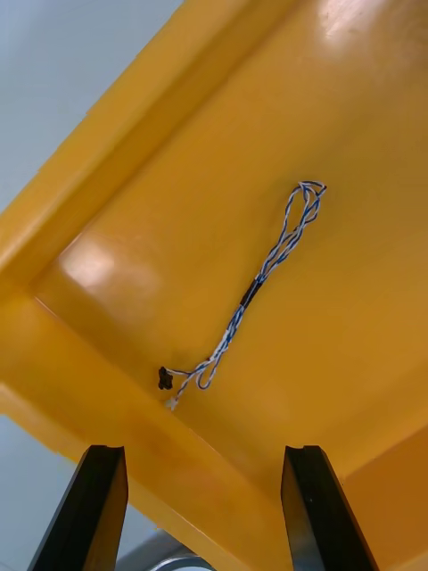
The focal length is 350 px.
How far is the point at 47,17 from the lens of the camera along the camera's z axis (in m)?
0.180

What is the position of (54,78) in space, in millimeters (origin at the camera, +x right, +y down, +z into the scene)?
(-82, -111, 188)

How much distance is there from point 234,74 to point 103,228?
0.362 feet

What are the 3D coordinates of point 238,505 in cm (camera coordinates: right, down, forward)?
(2.2, 15.0, 23.8)

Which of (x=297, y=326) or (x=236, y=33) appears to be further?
(x=297, y=326)

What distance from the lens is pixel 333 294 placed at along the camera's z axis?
0.222 meters

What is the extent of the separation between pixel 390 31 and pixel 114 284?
0.202m

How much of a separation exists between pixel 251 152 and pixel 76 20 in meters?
0.113

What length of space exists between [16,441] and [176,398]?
0.433 ft

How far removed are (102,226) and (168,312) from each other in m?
0.067

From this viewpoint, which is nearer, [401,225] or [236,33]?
[236,33]

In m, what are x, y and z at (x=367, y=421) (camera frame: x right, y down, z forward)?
(0.117, 0.099, 0.253)

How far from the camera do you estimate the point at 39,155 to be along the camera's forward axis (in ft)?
0.658

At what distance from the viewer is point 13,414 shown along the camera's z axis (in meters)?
0.173

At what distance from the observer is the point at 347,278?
0.717ft

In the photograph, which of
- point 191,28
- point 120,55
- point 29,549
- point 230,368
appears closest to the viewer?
point 191,28

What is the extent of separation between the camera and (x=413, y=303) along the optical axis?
22.4 centimetres

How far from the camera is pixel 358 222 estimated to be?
0.208 metres

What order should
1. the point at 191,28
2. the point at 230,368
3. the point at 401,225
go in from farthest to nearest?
the point at 230,368, the point at 401,225, the point at 191,28

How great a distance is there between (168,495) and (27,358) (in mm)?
110

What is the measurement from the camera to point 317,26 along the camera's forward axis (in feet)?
0.577

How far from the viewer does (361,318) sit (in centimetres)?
22.7

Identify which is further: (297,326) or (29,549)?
(29,549)
